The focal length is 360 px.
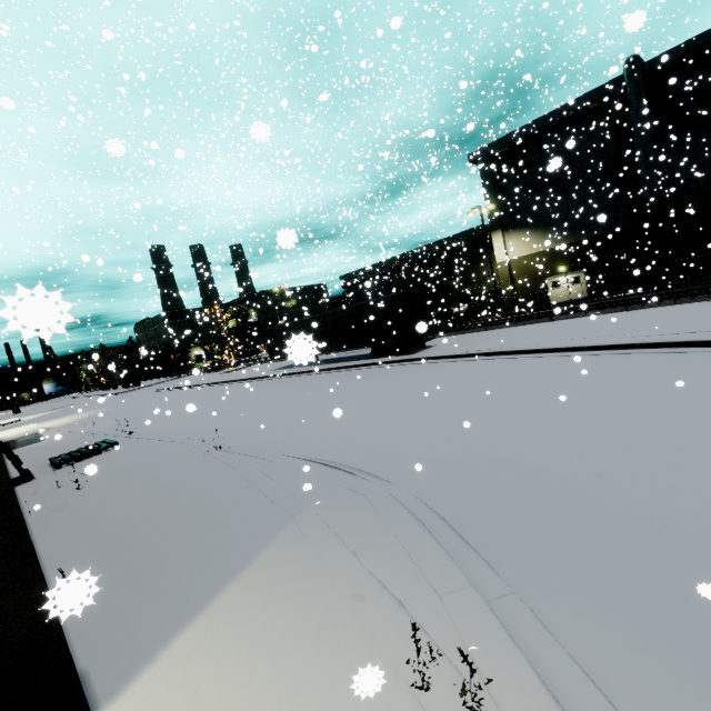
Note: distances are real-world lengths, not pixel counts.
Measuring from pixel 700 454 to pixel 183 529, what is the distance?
7.85m

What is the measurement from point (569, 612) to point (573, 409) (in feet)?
17.9

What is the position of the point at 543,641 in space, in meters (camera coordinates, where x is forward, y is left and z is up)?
(2.89, -1.53, -2.32)

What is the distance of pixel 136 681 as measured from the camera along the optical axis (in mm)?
3170

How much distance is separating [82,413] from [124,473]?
3303 cm

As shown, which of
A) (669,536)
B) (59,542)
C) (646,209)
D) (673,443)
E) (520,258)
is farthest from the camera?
(520,258)

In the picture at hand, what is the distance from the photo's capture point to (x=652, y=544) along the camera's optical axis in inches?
145

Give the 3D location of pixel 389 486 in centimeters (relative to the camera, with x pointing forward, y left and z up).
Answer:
(603, -57, -221)

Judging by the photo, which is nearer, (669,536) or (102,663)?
(102,663)

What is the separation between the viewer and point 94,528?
671cm

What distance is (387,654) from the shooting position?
2.87 m

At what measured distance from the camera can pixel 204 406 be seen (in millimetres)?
21203

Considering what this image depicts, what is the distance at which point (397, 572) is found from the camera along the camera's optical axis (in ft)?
12.3

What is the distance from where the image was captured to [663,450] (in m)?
5.35

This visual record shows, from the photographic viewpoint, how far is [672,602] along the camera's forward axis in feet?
9.98

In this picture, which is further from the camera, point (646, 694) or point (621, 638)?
point (621, 638)

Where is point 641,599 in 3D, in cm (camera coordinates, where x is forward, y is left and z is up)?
(312, -251, -214)

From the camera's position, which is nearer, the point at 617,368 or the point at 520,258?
the point at 617,368

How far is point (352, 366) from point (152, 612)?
724 inches

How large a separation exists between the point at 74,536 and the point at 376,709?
6.77 metres

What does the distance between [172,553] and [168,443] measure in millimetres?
8227

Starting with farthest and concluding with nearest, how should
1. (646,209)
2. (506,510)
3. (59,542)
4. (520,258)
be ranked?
1. (520,258)
2. (646,209)
3. (59,542)
4. (506,510)

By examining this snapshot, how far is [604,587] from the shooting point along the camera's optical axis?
333cm
